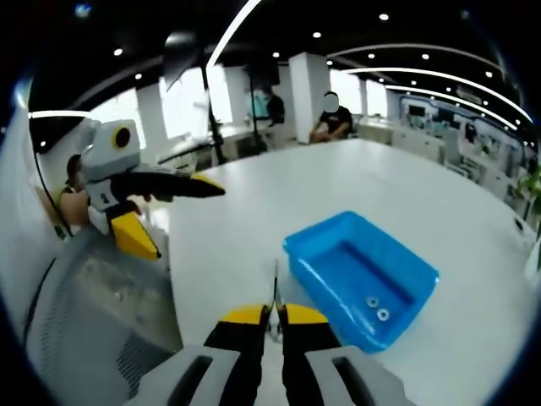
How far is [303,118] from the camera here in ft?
12.329

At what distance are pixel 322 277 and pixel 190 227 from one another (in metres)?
0.285

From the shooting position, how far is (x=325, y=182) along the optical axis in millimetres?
475

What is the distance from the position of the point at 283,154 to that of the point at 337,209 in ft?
1.683

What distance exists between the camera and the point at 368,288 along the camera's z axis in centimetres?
19.4

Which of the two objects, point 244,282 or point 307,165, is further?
point 307,165

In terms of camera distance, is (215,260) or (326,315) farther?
(215,260)

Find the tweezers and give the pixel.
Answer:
(275, 292)

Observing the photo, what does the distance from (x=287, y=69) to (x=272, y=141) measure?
124.73 inches

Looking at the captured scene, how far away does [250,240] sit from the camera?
306 millimetres

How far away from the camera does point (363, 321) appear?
159mm

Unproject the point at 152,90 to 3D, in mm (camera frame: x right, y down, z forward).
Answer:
(-2712, -2889, 2565)

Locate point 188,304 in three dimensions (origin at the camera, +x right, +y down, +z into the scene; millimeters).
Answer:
(-113, 118, 203)

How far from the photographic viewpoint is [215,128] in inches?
32.41

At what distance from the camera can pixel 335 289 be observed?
0.669 ft

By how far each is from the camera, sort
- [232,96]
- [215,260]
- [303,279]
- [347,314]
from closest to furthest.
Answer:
[347,314] → [303,279] → [215,260] → [232,96]

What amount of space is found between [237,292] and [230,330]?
0.524 feet

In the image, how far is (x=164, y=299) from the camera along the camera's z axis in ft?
0.699
